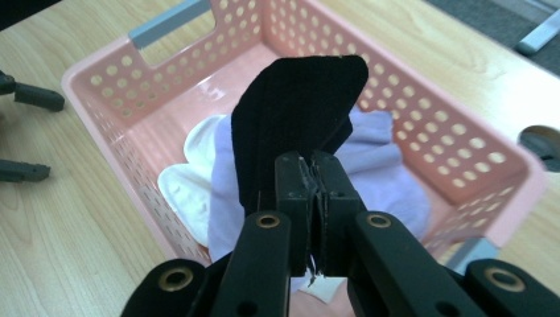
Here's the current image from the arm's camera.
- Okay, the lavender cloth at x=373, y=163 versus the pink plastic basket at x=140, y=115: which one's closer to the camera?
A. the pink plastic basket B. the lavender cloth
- B
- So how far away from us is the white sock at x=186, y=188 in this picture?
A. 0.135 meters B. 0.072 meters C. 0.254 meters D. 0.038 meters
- C
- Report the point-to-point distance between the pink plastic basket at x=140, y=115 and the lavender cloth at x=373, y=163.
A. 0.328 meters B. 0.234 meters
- B
